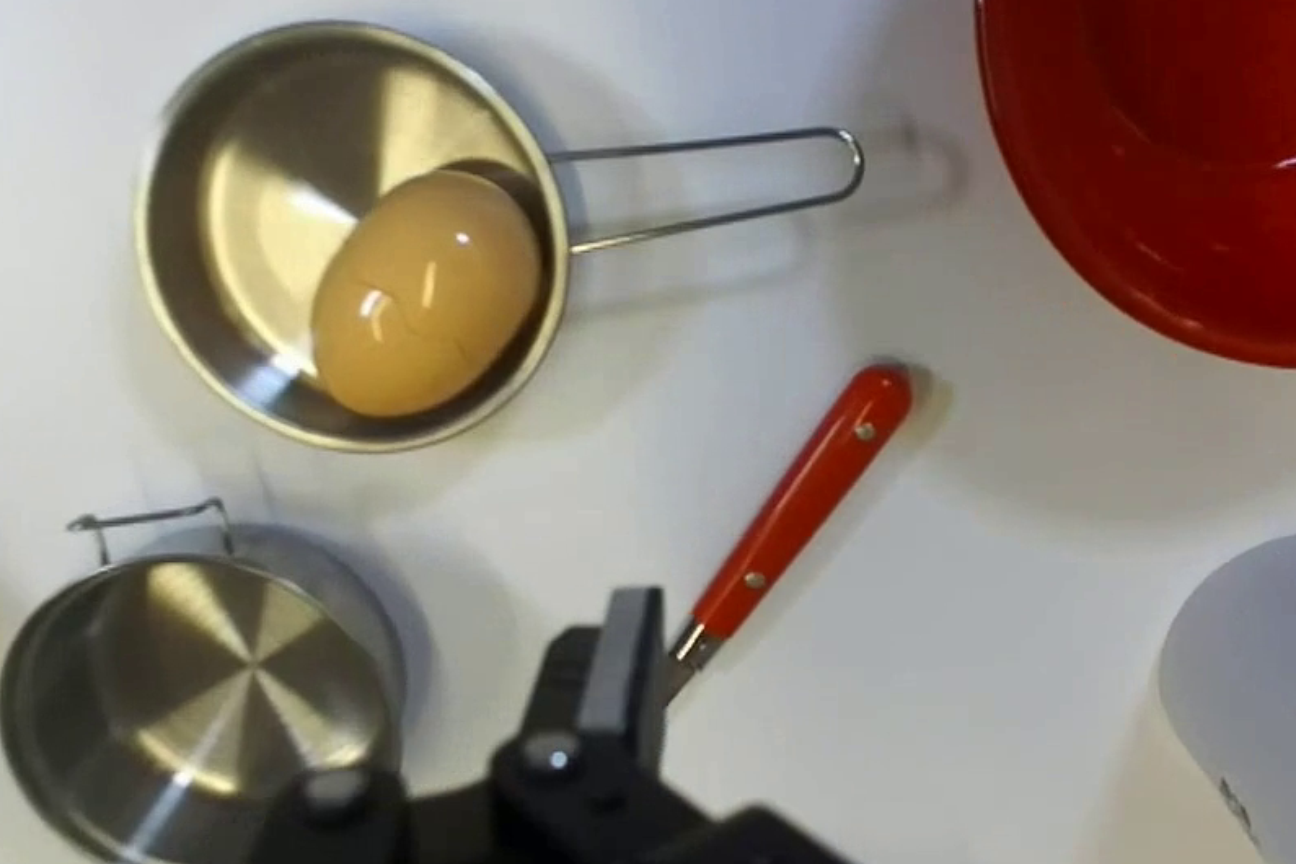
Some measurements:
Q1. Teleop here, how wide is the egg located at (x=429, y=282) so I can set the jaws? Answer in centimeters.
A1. About 4.2 cm.

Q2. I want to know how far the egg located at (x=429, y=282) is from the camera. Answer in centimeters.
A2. 27.0 cm.

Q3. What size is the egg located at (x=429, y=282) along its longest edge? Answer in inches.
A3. It's about 2.5 in long.

